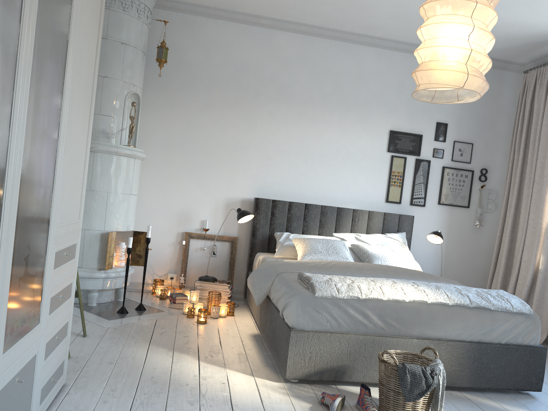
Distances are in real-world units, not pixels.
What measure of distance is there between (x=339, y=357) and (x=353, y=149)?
2739 millimetres

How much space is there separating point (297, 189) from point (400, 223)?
1.13 meters

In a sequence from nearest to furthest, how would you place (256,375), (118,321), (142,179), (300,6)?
(256,375) < (118,321) < (300,6) < (142,179)

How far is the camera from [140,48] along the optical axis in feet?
13.2

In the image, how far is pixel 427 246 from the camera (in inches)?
203

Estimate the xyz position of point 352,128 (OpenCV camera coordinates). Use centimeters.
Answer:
(82, -89, 496)

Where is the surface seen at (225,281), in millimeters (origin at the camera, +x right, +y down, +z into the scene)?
(-461, 636, 4470)

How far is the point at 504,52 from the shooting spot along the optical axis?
487 cm

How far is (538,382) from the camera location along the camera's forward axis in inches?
116

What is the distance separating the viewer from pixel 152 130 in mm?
4622

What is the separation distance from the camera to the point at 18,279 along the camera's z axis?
195 cm

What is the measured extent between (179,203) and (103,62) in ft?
4.85

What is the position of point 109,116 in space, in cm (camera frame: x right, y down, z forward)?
(-135, -80, 388)

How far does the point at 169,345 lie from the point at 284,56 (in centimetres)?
308

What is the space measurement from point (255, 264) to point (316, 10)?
241 cm

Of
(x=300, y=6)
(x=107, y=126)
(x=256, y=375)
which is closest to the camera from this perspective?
(x=256, y=375)

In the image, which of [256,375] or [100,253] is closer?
[256,375]

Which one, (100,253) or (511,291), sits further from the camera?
(511,291)

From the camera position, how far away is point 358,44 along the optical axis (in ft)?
16.1

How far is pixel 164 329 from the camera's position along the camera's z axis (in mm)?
3497

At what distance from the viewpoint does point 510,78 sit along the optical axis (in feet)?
17.1

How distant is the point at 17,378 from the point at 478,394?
2525 mm

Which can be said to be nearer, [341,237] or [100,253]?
[100,253]
